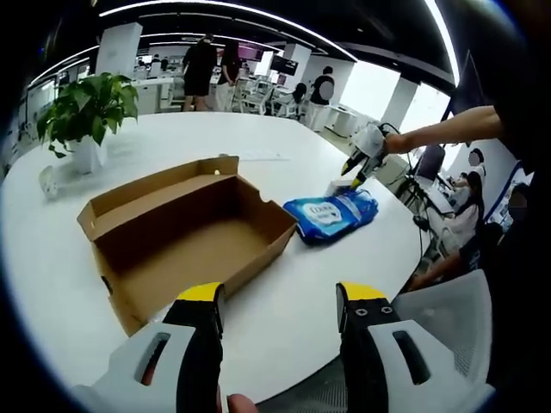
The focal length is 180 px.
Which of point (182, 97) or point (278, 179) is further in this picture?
point (182, 97)

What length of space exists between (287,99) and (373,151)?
3182mm

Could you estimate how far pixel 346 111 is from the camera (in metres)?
4.103

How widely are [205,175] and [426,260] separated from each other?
7.012 feet

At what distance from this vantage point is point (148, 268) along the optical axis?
0.226 m

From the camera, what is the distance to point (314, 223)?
374mm

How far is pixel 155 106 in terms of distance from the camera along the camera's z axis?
210.8cm

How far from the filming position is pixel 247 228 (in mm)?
361

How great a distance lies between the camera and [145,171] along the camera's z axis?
15.42 inches

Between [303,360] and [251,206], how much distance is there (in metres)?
0.287

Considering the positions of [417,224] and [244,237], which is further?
[417,224]

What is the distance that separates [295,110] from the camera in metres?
3.318

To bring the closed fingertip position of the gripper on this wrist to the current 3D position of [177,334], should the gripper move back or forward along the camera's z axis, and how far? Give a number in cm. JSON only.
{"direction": "back", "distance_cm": 7.3}

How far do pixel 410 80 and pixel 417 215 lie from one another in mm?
5082

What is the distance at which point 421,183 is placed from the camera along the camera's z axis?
71.6 centimetres

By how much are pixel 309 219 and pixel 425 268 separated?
74.17 inches

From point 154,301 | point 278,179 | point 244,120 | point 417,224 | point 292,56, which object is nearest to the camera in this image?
point 154,301

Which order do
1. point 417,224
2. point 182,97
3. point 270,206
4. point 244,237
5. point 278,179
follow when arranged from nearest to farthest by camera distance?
point 270,206 < point 244,237 < point 278,179 < point 417,224 < point 182,97

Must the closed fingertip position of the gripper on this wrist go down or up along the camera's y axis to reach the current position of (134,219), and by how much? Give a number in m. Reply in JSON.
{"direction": "up", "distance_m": 0.030}

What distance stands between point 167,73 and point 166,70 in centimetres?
11.3

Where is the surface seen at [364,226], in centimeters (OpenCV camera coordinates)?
(23.9, 6.2, 49.0)

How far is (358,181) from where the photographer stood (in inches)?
19.08

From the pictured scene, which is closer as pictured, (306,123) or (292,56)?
(306,123)

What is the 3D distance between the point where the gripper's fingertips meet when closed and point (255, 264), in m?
0.127

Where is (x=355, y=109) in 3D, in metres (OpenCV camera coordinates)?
(2.219, -2.888, 4.629)

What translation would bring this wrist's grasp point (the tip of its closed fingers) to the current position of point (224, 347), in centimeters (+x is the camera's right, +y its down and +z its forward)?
(-7.8, 14.6, 6.1)

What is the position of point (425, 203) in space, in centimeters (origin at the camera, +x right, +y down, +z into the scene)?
(160.2, -2.1, 157.2)
